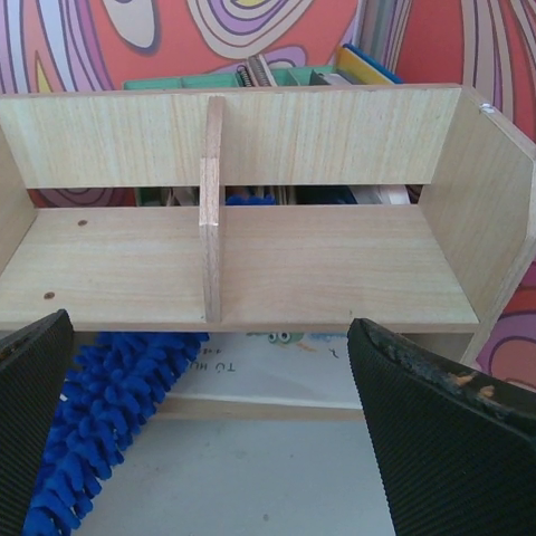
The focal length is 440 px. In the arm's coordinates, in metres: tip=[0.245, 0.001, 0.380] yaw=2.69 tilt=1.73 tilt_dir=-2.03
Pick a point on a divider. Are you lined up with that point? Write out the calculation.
Divider: pixel (211, 212)
Where the gripper would land if lowered straight down: (222, 488)
Offset right in the image ≈ -0.003 m
Offset up in the image ≈ 0.118 m
Image right, in the arm's axes = (cos(yaw), sin(yaw)) = (cos(2.69), sin(2.69)) = (-0.900, 0.436)
Image up, in the arm's axes = (-sin(yaw), cos(yaw)) = (-0.436, -0.900)
Move = offset right · image right + offset up · image up = -0.003 · (-0.900, 0.436) + 0.118 · (-0.436, -0.900) = (-0.049, -0.108) m
New position = tip + move = (0.245, 0.001) + (-0.049, -0.108) = (0.196, -0.107) m
Distance to move = √((-0.049)² + (-0.108)²) = 0.119 m
Lined up (within 0.02 m)? 0.119 ≥ 0.02, so no
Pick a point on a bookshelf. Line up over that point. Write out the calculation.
Bookshelf: pixel (432, 268)
Where the gripper would land if lowered straight down: (222, 488)
Offset right in the image ≈ 0.167 m
Offset up in the image ≈ 0.164 m
Image right, in the arm's axes = (cos(yaw), sin(yaw)) = (cos(2.69), sin(2.69)) = (-0.900, 0.436)
Image up, in the arm's axes = (-sin(yaw), cos(yaw)) = (-0.436, -0.900)
Move = offset right · image right + offset up · image up = 0.167 · (-0.900, 0.436) + 0.164 · (-0.436, -0.900) = (-0.222, -0.075) m
New position = tip + move = (0.245, 0.001) + (-0.222, -0.075) = (0.023, -0.074) m
Distance to move = √((-0.222)² + (-0.075)²) = 0.234 m
Lined up to begin with (within 0.02 m)? 0.234 ≥ 0.02, so no
